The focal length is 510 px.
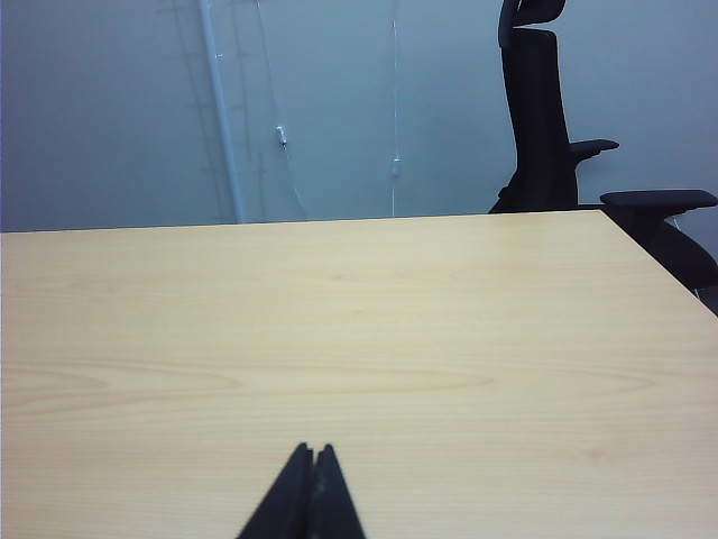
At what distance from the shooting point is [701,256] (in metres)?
1.57

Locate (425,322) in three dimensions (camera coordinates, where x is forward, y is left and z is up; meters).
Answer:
(0.476, -0.056, -0.051)

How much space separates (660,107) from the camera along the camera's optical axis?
1.84 metres

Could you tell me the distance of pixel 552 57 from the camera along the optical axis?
4.001 ft

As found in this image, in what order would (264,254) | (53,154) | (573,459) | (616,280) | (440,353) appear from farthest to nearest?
(53,154) > (264,254) > (616,280) > (440,353) > (573,459)

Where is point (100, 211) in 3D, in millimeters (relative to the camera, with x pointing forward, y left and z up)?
(2101, 1086, 230)

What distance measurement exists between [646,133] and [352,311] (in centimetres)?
180.7

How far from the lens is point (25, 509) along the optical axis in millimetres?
303

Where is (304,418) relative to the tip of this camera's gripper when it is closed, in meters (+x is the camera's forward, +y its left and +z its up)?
(0.269, 0.035, -0.070)

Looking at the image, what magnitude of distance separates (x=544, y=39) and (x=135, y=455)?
48.26 inches

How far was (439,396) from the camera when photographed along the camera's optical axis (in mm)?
378

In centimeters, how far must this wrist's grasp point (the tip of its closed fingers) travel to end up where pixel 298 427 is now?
27.4

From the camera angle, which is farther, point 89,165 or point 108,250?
point 89,165

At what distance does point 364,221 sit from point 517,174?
0.84 metres

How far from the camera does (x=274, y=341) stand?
0.46 metres

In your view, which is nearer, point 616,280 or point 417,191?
point 616,280

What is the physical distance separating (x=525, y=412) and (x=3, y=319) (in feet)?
1.69

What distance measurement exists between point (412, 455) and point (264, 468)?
0.09 m

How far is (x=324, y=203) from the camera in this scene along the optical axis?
204.5cm

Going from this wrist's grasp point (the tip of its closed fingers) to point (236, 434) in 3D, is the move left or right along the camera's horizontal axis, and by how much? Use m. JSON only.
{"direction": "left", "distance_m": 0.080}

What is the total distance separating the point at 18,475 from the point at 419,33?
1789mm

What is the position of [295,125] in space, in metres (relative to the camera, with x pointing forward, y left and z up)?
(1.929, 0.264, 0.539)

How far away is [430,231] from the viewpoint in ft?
2.27

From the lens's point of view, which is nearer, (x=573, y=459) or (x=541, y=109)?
(x=573, y=459)

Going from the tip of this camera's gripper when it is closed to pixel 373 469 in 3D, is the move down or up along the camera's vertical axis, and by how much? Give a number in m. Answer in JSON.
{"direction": "down", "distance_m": 0.089}

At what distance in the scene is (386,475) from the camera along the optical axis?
0.31 metres

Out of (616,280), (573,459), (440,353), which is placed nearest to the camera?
(573,459)
